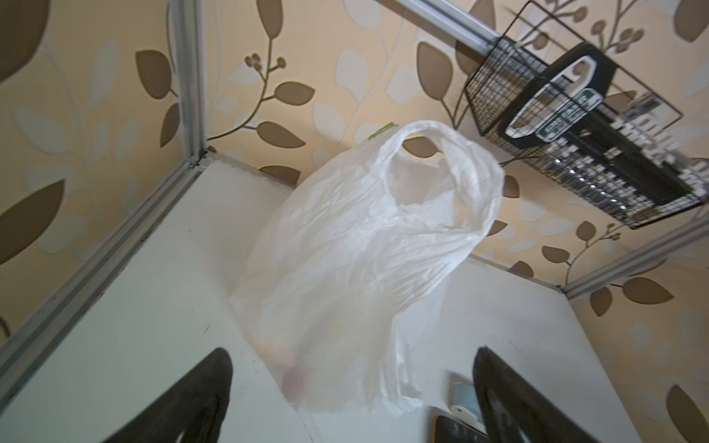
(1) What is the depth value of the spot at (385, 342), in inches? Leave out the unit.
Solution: 8.8
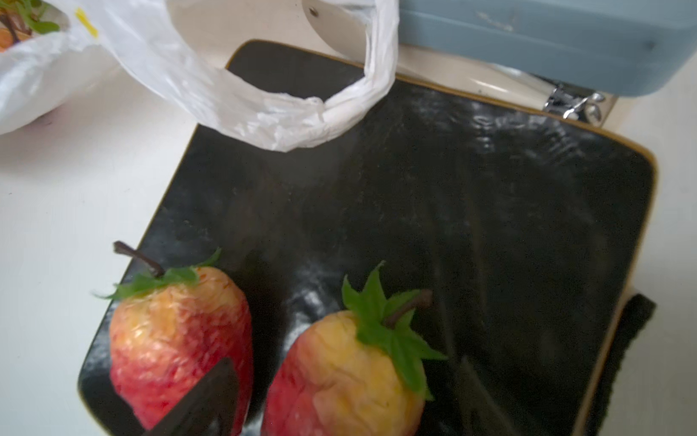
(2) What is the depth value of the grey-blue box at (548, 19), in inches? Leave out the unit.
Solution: 3.2
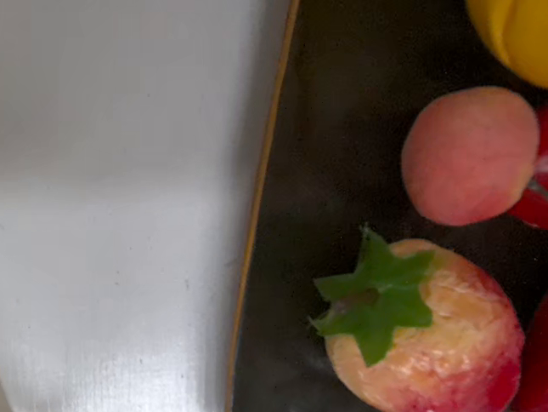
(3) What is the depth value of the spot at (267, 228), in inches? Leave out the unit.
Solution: 7.9
